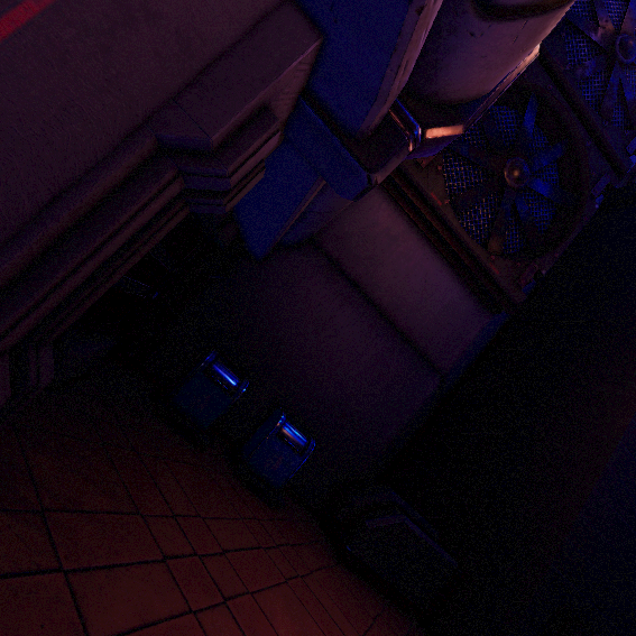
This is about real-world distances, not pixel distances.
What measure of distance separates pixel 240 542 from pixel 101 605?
2.09m

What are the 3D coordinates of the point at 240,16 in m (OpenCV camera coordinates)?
(-0.33, -1.29, 1.57)

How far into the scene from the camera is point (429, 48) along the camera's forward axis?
1.94 m

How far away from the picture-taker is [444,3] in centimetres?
172

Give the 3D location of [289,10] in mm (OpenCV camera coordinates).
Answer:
(-129, -1398, 1674)

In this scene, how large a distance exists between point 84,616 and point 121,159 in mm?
2341

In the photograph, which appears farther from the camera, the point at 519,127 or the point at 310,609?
the point at 519,127

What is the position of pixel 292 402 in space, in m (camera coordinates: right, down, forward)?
(-0.53, 1.73, 7.27)

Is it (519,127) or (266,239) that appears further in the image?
(519,127)

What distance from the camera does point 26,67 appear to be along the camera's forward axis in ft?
3.94

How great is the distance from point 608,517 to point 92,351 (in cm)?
853

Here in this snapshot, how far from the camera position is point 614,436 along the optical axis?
6.57 m

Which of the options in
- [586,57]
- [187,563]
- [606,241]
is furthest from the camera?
[606,241]

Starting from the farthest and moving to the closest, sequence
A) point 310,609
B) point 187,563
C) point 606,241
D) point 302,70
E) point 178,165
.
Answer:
1. point 606,241
2. point 310,609
3. point 187,563
4. point 302,70
5. point 178,165

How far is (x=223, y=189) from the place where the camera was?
6.37 ft

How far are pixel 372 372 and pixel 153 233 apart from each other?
6.21 metres

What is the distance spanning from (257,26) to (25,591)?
2945mm

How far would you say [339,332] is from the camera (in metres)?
7.54

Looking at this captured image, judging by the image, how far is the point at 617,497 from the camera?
6373mm

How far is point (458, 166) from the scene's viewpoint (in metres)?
7.72

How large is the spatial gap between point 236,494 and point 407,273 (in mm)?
5537

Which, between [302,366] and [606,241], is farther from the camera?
[606,241]

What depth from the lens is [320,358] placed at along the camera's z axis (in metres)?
7.43
